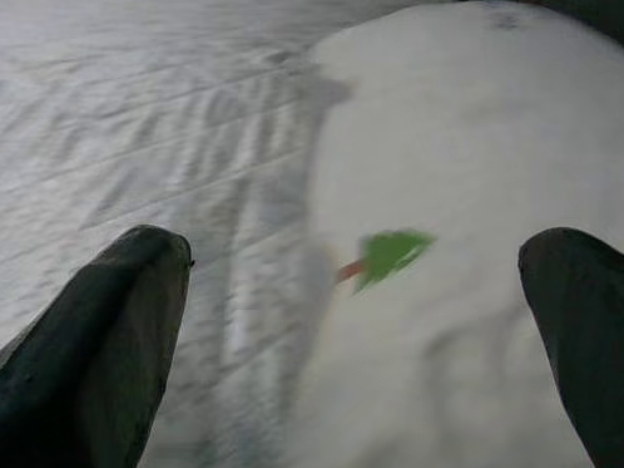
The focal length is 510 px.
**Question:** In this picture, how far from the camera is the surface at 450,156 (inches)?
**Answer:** 12

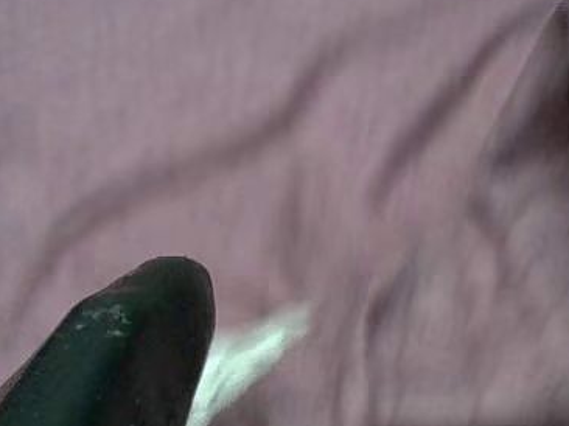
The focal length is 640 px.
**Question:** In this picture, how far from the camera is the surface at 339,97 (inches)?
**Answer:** 11

